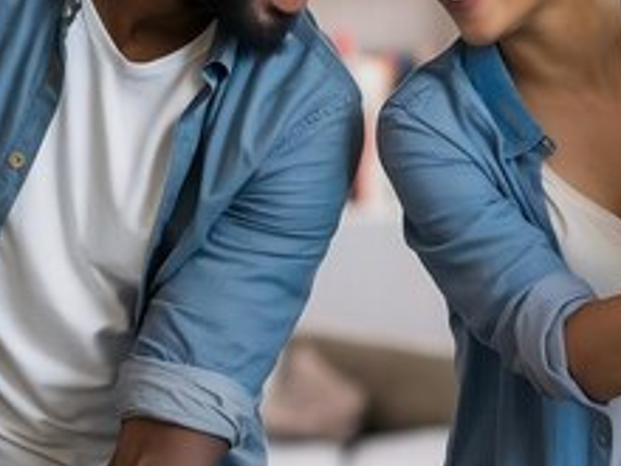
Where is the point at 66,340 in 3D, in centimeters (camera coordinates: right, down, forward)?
(-21, 9, 230)

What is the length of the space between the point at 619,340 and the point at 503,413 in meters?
0.27

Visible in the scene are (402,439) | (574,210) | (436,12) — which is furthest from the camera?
(436,12)

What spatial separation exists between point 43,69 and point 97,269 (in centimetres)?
18

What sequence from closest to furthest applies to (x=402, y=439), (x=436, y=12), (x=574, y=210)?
(x=574, y=210), (x=402, y=439), (x=436, y=12)

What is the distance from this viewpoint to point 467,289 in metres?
2.08

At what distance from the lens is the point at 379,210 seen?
6.22 metres

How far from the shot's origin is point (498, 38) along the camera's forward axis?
6.97ft

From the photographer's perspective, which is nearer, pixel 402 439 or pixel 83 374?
pixel 83 374

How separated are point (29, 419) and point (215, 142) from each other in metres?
0.29

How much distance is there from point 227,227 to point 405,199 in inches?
8.0

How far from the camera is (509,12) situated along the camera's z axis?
82.9 inches

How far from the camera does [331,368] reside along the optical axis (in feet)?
16.3

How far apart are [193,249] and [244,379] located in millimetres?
121

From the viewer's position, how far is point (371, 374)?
496 cm

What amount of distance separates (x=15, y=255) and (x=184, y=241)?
15cm

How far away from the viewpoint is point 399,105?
2.17 m

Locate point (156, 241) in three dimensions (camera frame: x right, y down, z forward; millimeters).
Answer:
(-131, 7, 2281)

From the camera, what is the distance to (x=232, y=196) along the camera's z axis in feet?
7.45

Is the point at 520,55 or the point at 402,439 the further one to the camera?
the point at 402,439

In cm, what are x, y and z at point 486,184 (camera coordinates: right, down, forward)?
(14, -4, 212)

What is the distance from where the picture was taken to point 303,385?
4.92 metres

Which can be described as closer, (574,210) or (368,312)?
(574,210)
